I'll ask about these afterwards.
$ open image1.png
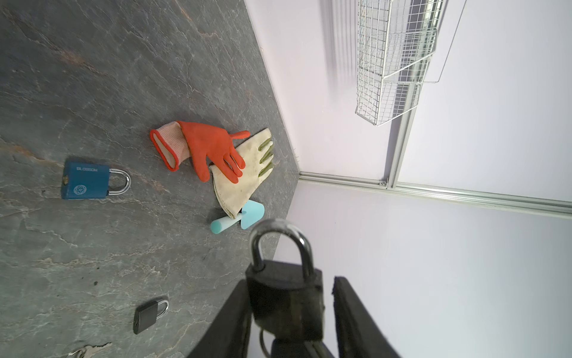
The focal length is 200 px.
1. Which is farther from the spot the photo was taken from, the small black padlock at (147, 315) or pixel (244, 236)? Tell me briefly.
I think pixel (244, 236).
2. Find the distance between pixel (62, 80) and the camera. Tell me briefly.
It's 206 mm away.
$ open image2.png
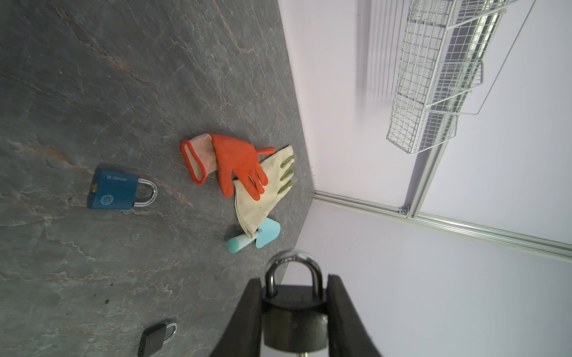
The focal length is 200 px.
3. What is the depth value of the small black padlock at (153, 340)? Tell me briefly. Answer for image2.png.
274 mm, roughly.
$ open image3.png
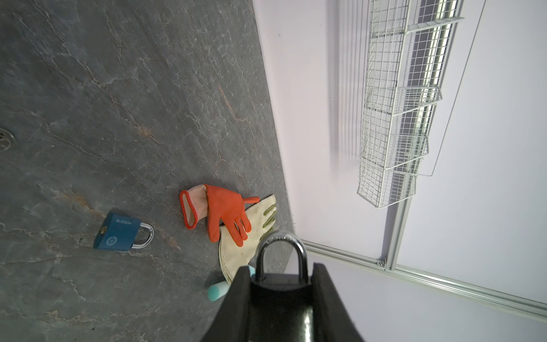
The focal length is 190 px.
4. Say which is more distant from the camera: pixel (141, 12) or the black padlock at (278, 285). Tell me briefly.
Pixel (141, 12).
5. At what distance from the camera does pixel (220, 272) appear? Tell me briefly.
About 422 mm from the camera.
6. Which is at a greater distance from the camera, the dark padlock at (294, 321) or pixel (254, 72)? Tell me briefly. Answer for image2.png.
Pixel (254, 72).
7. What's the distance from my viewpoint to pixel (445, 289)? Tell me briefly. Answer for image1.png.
Maybe 620 mm.
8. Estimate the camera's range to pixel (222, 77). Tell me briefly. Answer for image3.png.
I'd estimate 377 mm.
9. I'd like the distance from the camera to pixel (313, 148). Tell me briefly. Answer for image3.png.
I'd say 635 mm.
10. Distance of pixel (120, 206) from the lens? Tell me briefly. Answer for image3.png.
It's about 239 mm away.
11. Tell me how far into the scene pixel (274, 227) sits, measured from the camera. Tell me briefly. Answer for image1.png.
Looks like 86 mm.
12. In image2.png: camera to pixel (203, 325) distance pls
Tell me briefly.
That's 374 mm.
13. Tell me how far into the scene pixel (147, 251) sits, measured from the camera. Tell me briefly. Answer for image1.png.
Looks like 305 mm.
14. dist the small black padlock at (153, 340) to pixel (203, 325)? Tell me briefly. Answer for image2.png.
roughly 115 mm
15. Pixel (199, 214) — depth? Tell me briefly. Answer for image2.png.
Pixel (199, 214) sits about 327 mm away.
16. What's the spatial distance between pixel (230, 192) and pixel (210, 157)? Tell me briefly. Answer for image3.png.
They're about 77 mm apart.
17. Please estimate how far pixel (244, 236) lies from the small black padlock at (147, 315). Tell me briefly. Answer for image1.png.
Somewhere around 260 mm.
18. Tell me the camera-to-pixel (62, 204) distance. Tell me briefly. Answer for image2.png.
It's about 184 mm away.
